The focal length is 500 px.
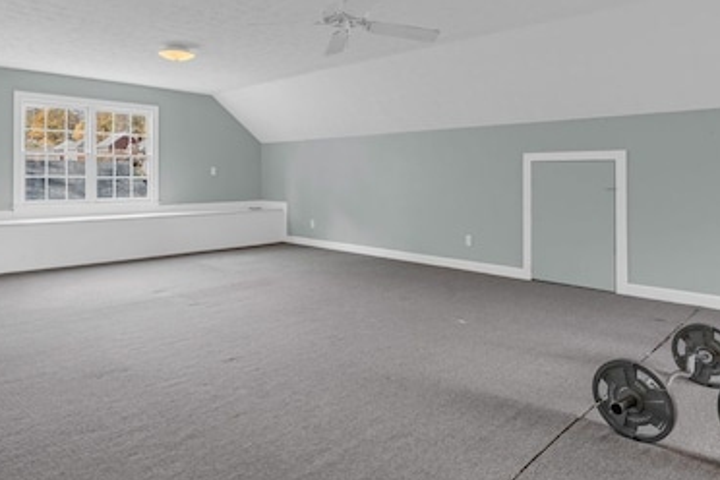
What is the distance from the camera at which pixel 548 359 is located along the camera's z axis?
11.9 ft

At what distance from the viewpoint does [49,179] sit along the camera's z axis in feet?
22.4

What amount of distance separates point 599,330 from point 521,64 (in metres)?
2.67

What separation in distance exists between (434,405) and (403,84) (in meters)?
4.31

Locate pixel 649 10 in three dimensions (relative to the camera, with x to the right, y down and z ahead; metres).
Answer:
(2.37, -1.90, 3.99)

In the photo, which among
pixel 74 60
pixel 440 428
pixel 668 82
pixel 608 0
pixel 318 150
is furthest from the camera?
pixel 318 150

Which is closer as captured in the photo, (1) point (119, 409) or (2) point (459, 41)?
(1) point (119, 409)

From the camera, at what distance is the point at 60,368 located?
131 inches

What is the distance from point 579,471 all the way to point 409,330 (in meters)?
2.01

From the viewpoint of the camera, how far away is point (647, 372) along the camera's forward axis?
2441 millimetres

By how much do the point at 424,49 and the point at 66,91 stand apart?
198 inches

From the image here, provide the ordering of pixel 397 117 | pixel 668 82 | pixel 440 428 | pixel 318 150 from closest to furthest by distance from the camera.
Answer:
1. pixel 440 428
2. pixel 668 82
3. pixel 397 117
4. pixel 318 150

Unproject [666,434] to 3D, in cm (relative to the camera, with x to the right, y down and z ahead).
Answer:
(137, 84, 244)

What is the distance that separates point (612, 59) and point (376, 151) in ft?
12.3

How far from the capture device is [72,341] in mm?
3830

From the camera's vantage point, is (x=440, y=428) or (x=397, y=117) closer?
(x=440, y=428)

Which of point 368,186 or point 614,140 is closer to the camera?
point 614,140

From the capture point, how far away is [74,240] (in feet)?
21.5

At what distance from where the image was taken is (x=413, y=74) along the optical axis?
5.87 m

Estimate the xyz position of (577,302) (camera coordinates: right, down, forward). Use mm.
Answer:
(2129, 574, 5157)

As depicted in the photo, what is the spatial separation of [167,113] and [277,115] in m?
1.76

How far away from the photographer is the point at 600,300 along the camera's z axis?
5234mm

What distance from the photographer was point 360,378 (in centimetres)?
324
